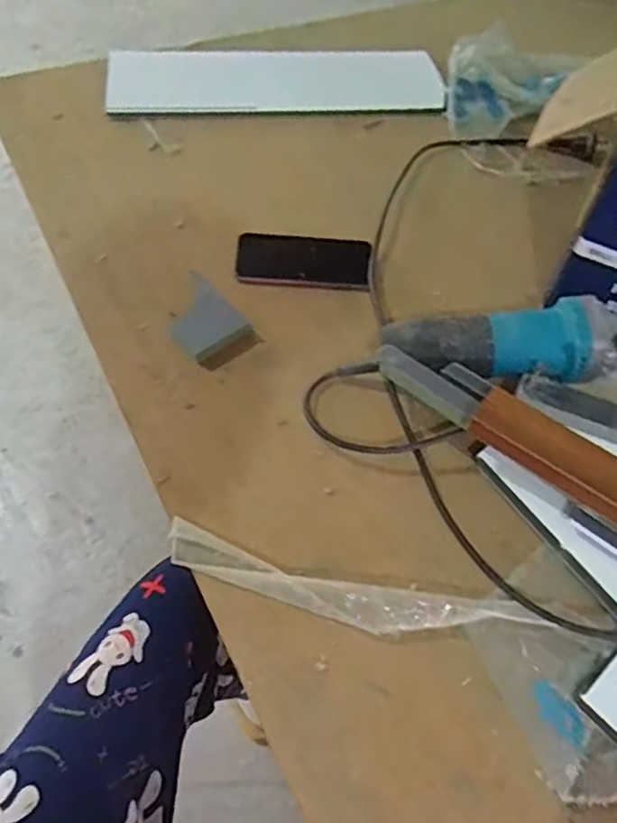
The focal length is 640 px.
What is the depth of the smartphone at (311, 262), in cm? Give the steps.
Edges: (235, 257), (368, 265)
Real span across the line of sight ≈ 15.1 cm
Apparent span = √((368 − 235)² + (265 − 257)²) = 133 px
Distance from the camera = focal length × real span ÷ apparent span = 640 × 15.1 ÷ 133 = 72.7 cm
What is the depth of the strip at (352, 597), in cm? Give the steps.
Edges: (171, 534), (550, 626)
Real span across the line of sight ≈ 31.5 cm
Apparent span = √((550 − 171)² + (626 − 534)²) = 390 px
Distance from the camera = focal length × real span ÷ apparent span = 640 × 31.5 ÷ 390 = 51.7 cm
